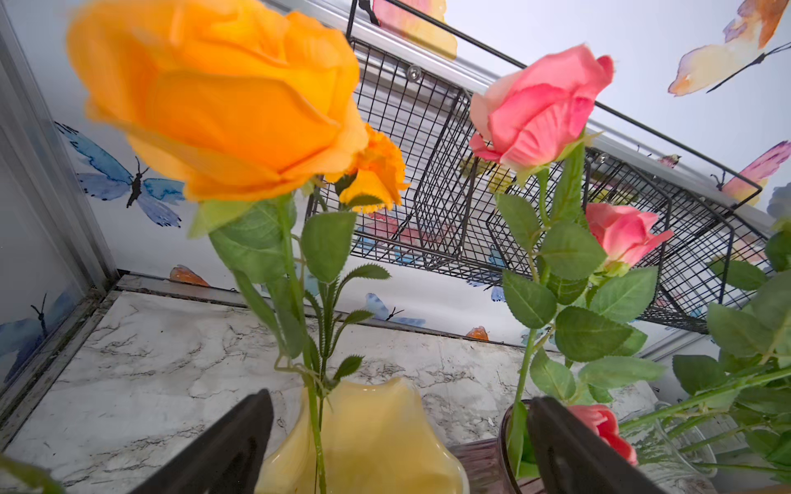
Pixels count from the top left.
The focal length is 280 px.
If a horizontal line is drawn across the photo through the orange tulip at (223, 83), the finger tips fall below it.
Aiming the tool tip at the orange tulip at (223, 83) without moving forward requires 4.4 cm to the left and 9.2 cm up.
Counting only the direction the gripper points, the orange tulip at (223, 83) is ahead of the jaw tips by 1.8 cm.
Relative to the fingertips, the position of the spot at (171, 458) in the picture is lower.
